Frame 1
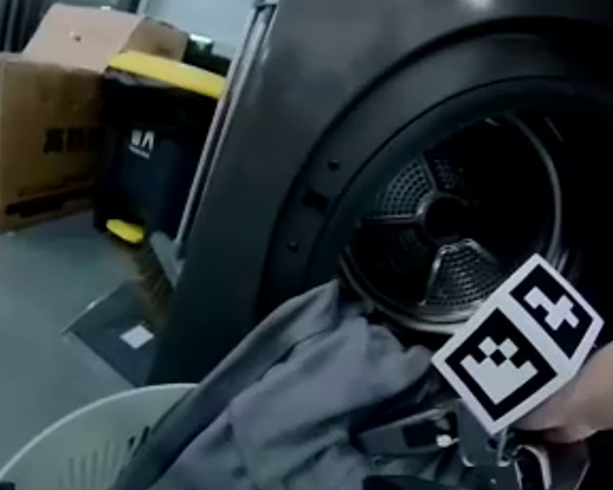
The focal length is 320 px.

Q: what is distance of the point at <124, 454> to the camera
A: roughly 9.3 inches
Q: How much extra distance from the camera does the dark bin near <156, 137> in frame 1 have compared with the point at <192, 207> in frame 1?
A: roughly 7.7 inches
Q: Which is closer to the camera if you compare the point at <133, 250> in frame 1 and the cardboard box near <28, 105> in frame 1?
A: the cardboard box near <28, 105> in frame 1
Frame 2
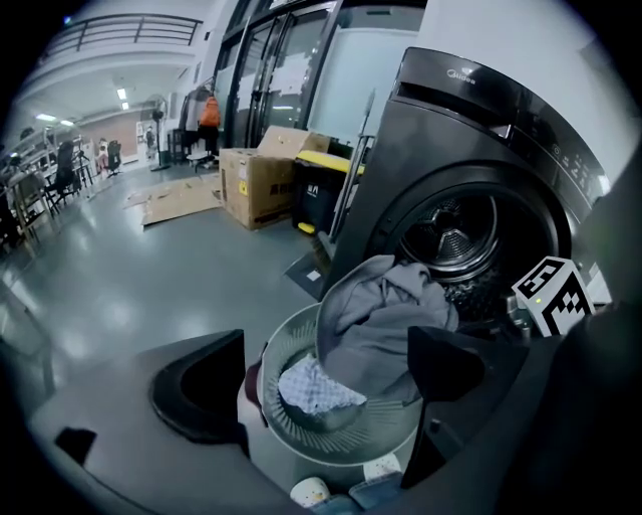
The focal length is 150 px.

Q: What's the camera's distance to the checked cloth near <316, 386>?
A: roughly 14.1 inches
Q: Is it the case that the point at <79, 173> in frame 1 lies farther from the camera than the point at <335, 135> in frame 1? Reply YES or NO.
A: YES
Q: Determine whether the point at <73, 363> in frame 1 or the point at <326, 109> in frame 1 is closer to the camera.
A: the point at <326, 109> in frame 1
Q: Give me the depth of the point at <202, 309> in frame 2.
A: roughly 19.5 inches
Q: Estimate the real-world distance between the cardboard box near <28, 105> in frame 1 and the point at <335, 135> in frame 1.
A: roughly 33.0 inches
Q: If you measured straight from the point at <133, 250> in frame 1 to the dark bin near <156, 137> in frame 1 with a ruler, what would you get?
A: roughly 14.0 inches
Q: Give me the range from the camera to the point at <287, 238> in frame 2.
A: roughly 39.8 inches
